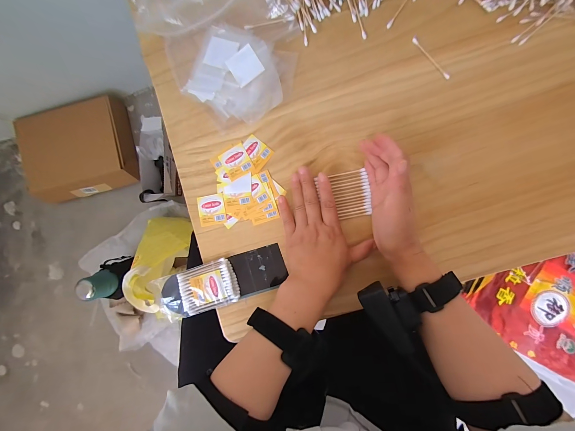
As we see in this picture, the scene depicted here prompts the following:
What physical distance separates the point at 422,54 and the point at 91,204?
1.18 meters

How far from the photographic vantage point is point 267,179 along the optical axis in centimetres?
34.6

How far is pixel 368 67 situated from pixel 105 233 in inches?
44.55

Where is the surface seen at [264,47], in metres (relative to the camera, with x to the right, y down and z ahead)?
(-0.029, -0.217, 0.318)

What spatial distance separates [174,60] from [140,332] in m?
0.89

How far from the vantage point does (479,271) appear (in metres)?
0.32

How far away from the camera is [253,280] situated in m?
0.35

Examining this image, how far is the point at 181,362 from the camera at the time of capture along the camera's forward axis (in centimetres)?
38.7

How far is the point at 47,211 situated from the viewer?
956mm

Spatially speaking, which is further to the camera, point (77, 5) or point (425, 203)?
point (77, 5)

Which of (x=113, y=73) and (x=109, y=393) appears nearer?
(x=109, y=393)

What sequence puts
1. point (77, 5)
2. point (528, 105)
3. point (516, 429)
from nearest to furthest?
point (516, 429), point (528, 105), point (77, 5)

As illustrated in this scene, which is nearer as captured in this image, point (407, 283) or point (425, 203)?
point (407, 283)

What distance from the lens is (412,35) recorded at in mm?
333

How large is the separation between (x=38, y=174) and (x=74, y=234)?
0.25 meters

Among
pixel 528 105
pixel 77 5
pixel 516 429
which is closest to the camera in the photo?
pixel 516 429

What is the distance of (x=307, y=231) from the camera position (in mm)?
316

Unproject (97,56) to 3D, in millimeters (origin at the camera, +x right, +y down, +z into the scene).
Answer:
(-800, -671, 1038)

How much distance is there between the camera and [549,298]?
2.588 ft

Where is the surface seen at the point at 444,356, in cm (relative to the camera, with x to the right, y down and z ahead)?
(15.5, 14.0, 24.3)

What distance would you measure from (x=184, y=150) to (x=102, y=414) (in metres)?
1.25

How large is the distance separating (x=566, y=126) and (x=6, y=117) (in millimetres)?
1514

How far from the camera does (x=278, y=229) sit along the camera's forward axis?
34.3cm
